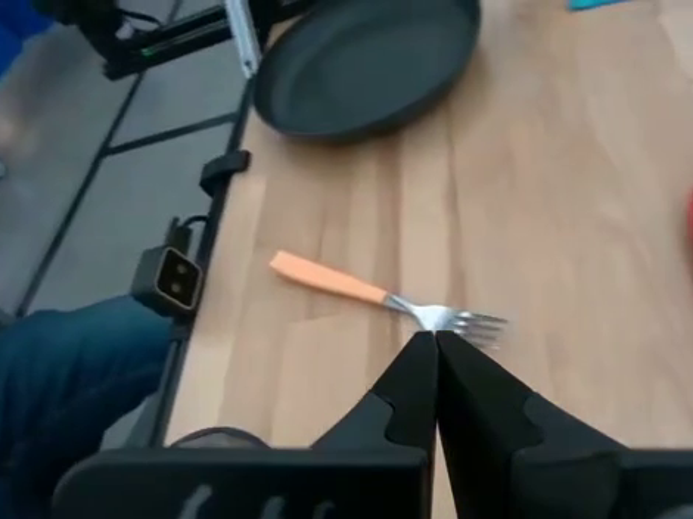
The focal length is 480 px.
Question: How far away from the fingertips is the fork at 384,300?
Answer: I estimate 226 millimeters.

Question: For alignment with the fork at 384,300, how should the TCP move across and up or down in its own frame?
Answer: It's 11 millimeters to the left and 84 millimeters down in the gripper's frame.

